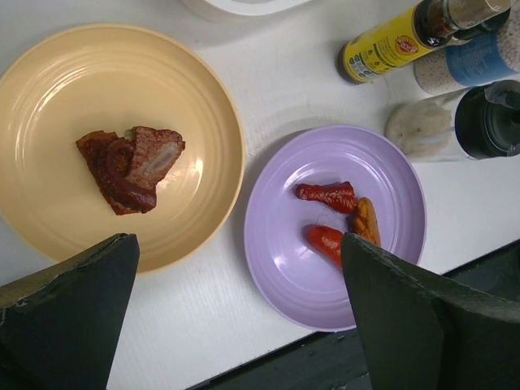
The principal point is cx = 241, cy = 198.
How far is the yellow-capped bottle from the closed-fingertip point along each camera axis (x right, y down, z forward)? Report x, y, z in cm, measured from the fingertips. -> 13.2, -14.1, 11.0
